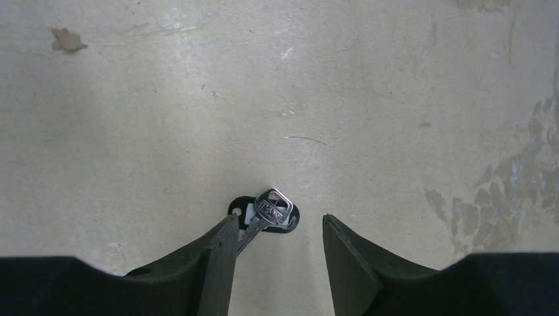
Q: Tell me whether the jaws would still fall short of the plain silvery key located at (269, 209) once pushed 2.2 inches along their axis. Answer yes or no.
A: No
